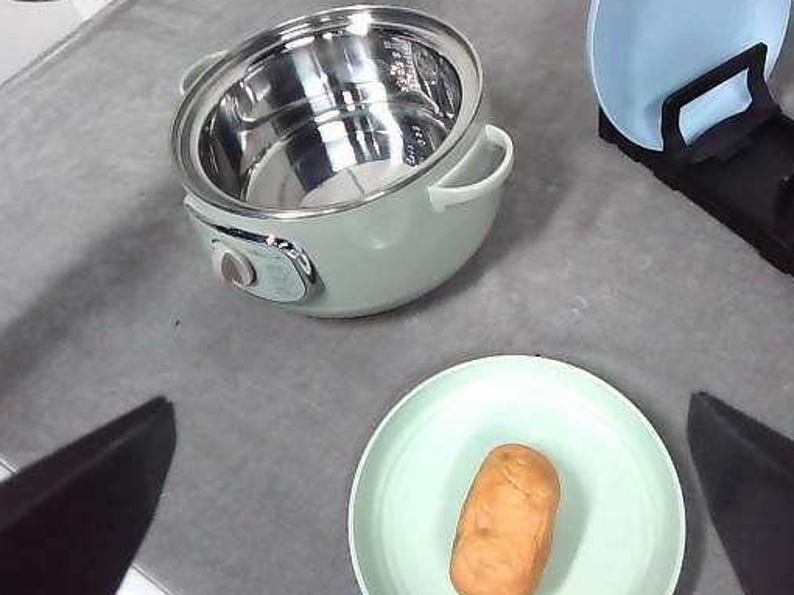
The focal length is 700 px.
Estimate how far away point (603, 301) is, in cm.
53.3
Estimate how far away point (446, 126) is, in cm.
56.1
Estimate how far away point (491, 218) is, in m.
0.541
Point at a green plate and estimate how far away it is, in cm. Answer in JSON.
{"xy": [614, 566], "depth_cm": 41.1}
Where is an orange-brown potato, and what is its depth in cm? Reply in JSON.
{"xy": [509, 506], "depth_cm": 39.3}
